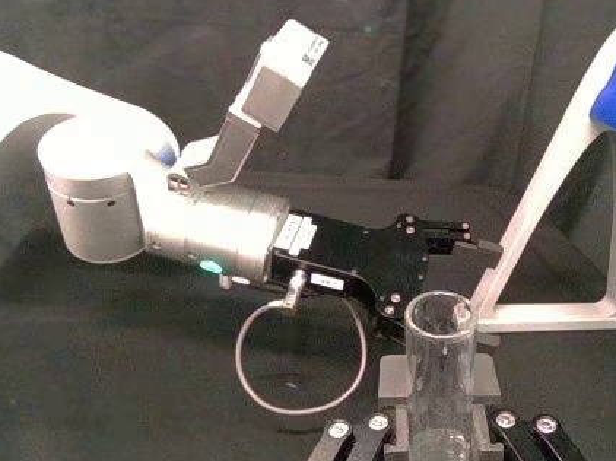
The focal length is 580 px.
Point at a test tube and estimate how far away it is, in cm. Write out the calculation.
Position in the image: (438, 315)
Edge pixels: (410, 390), (472, 390)
Size in pixels = 472 - 410 = 62 px
Actual size ≈ 1.5 cm
Depth = focal length · actual size / size in pixels = 580 · 1.5 / 62 = 14.0 cm
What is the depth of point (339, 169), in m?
0.863
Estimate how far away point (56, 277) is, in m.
0.505
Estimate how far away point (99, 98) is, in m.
0.409
